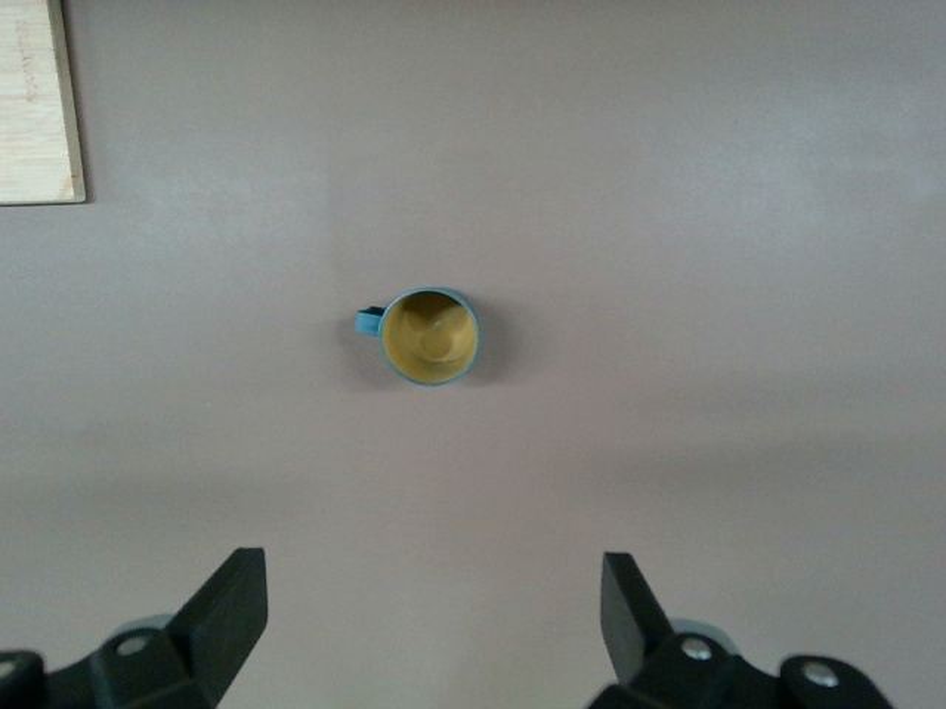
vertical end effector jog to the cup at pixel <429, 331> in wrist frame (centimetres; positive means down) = -3.8
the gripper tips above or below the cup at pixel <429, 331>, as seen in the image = below
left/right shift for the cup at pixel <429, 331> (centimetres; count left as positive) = +3.2
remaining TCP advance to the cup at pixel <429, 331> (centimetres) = 40.7
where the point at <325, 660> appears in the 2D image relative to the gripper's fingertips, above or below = below
